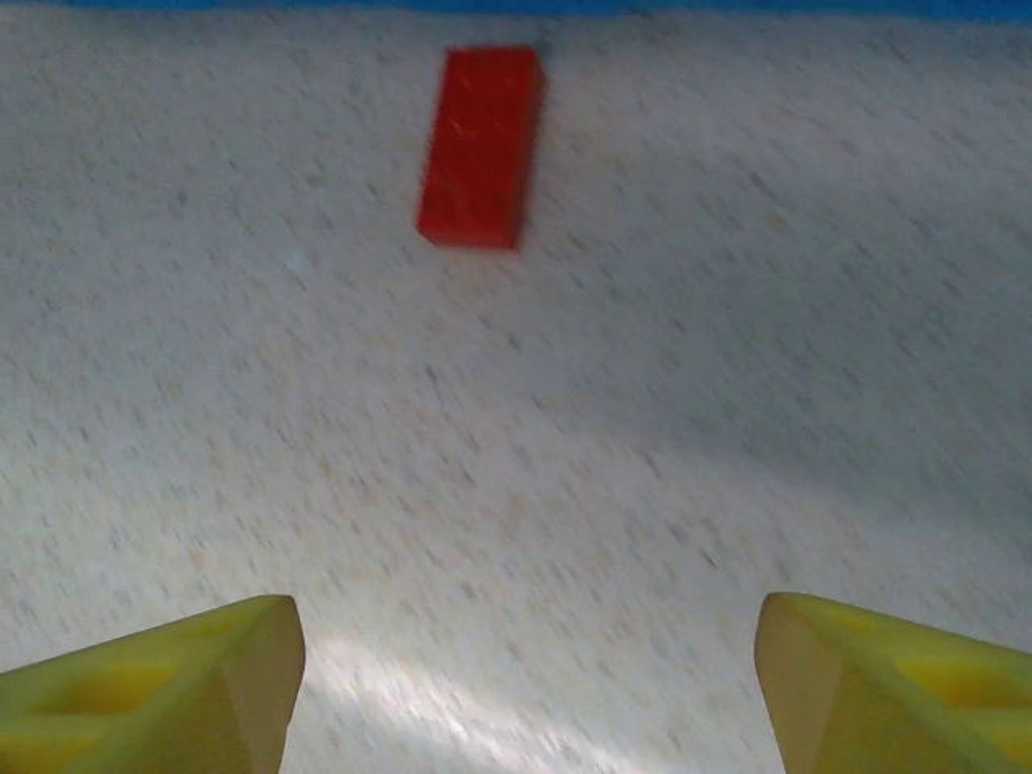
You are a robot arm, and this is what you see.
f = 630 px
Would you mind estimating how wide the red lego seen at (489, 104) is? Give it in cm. 3.3 centimetres.
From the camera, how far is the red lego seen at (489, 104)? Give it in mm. 202 millimetres.
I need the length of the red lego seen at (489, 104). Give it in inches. 2.5 inches.
